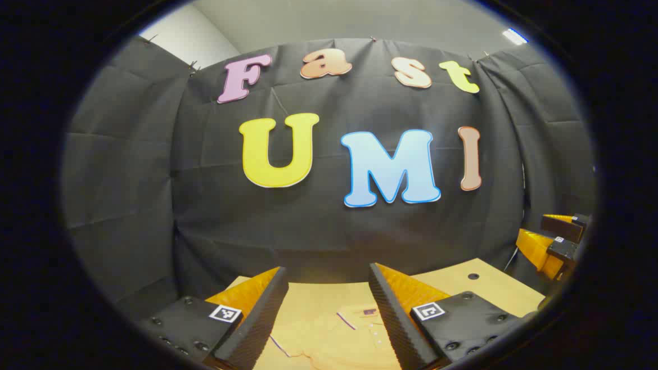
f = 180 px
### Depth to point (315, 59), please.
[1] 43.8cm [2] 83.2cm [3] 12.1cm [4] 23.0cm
[2] 83.2cm

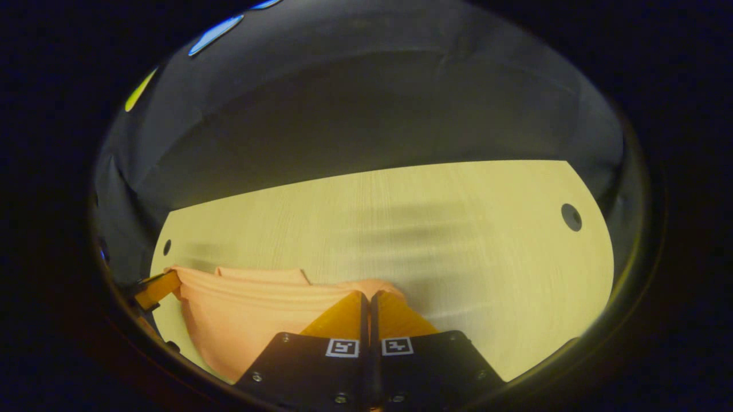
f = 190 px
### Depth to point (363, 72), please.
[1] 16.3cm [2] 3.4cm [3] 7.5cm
[1] 16.3cm

